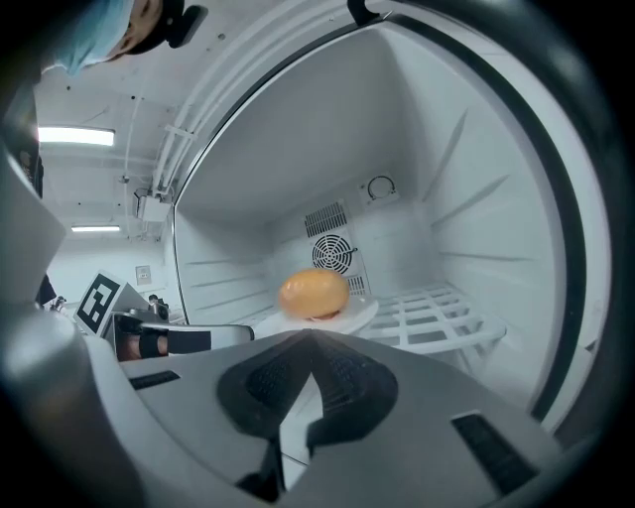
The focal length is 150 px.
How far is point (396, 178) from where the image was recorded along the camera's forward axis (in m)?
0.221

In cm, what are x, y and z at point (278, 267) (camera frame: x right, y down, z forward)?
(-9.0, 3.0, 36.2)

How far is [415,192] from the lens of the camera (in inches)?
7.79

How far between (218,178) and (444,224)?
0.299 m

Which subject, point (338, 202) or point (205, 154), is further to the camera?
point (338, 202)

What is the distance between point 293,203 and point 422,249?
26.5cm

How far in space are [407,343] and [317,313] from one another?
0.290 ft

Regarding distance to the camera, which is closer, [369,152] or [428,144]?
[428,144]

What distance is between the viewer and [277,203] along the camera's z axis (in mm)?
303

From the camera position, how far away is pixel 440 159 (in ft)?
0.311

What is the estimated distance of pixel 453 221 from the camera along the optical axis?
11.2 cm

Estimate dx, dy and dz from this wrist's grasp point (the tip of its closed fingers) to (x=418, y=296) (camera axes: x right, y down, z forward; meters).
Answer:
(0.148, 0.003, 0.072)

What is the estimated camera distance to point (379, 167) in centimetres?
22.8

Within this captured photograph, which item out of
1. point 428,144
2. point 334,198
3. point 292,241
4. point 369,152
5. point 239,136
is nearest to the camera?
point 428,144

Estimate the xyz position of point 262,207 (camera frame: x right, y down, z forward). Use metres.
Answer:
(-0.112, -0.101, 0.302)

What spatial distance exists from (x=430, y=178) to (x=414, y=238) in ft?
0.358

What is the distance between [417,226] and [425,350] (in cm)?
19.8

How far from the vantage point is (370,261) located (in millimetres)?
255

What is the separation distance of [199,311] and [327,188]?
1.060ft

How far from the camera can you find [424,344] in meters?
0.081

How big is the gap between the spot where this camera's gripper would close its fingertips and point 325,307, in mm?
48

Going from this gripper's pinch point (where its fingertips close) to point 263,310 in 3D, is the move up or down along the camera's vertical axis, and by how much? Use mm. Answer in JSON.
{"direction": "down", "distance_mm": 72}

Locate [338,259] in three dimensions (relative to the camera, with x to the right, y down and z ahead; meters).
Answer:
(0.044, 0.008, 0.280)

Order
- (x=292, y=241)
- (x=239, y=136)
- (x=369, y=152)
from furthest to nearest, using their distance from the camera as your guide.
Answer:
(x=292, y=241)
(x=369, y=152)
(x=239, y=136)

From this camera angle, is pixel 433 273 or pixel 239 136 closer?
pixel 239 136

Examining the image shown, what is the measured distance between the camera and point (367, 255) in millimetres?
257

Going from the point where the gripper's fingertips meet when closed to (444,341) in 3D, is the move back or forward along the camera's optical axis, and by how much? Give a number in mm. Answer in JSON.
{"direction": "back", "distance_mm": 33}
